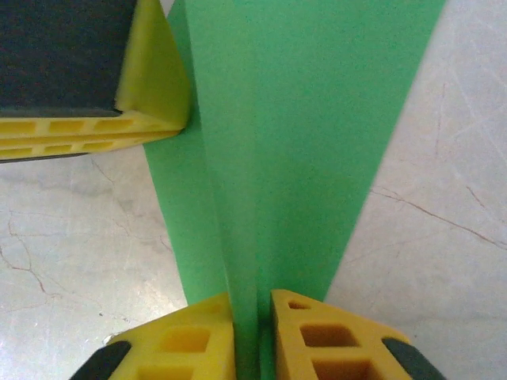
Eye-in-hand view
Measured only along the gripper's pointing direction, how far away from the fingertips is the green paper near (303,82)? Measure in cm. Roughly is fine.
~4 centimetres
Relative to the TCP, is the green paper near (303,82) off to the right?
yes
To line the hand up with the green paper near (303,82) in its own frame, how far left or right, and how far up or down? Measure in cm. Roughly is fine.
2 centimetres right, then 6 centimetres up
